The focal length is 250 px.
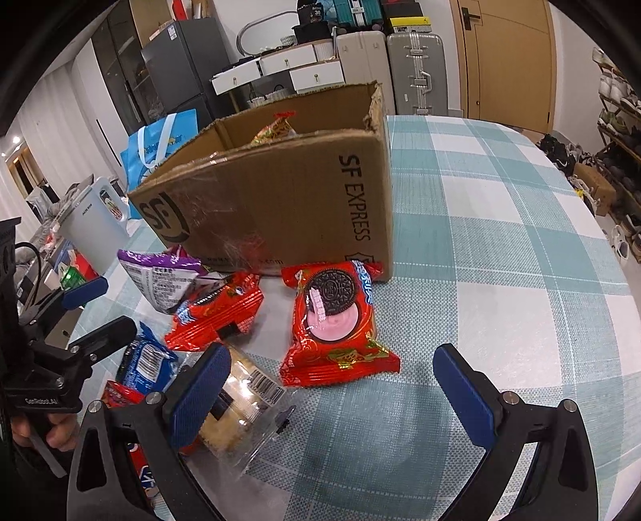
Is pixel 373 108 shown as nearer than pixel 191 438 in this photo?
No

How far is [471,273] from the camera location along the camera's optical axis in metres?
0.170

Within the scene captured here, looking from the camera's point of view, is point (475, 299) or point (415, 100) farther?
point (415, 100)

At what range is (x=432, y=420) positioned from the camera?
4.51 inches

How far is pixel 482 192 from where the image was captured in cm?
22.9

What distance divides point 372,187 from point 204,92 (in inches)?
93.72

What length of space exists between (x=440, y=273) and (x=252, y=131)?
0.270 meters

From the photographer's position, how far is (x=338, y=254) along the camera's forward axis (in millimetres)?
164

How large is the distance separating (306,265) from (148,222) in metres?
0.161

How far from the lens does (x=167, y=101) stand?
60.36 inches

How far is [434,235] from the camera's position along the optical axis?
202 mm

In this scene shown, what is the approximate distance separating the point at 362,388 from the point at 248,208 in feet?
0.431

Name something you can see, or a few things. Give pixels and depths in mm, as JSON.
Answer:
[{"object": "red pack", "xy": [337, 325], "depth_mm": 132}]

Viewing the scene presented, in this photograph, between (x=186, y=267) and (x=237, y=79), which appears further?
(x=237, y=79)

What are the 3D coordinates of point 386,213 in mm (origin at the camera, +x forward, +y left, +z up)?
(129, -30, 35)

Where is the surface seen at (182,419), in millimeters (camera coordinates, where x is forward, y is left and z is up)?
(60, 50, -47)

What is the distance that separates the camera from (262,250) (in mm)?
179

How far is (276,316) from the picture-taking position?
0.598ft
